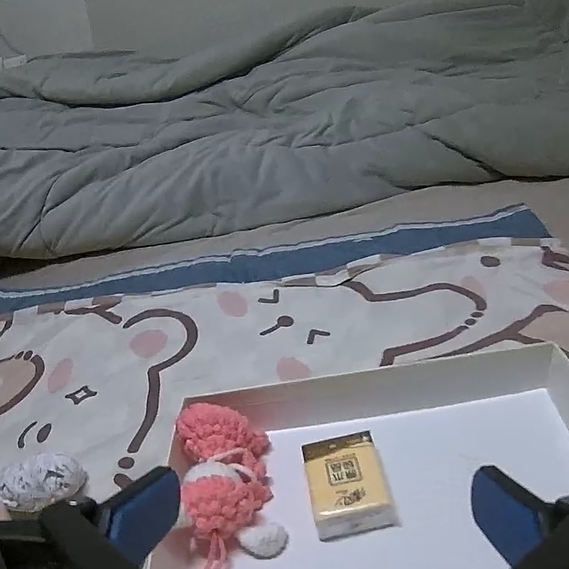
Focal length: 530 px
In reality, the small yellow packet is 55 millimetres wide.
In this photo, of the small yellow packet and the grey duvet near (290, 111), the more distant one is the grey duvet.
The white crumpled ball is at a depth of 375 millimetres.
